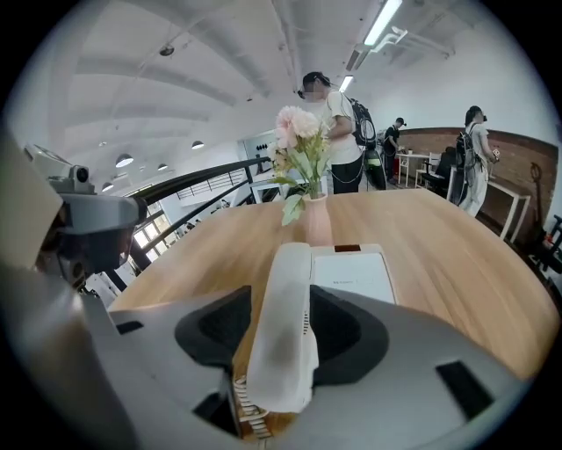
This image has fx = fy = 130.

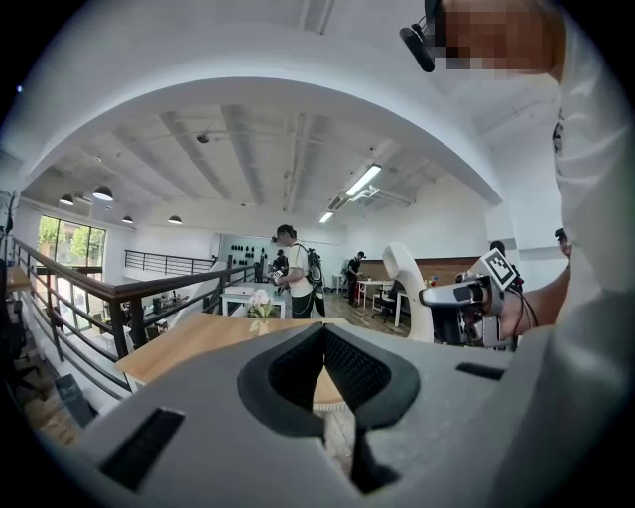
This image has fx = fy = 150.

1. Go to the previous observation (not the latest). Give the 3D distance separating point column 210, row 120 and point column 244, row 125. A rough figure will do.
1.7 m
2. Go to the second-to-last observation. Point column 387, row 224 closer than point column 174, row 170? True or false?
true
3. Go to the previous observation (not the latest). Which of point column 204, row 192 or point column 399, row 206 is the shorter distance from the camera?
point column 399, row 206
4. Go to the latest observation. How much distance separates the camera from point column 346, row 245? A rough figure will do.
6.5 m
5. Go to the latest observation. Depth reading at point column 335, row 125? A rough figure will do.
2.1 m
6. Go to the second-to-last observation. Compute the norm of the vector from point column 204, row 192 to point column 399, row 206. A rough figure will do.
7.8 m
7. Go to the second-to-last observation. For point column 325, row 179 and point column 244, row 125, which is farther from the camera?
point column 244, row 125
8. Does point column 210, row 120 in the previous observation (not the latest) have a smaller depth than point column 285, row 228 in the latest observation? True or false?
false
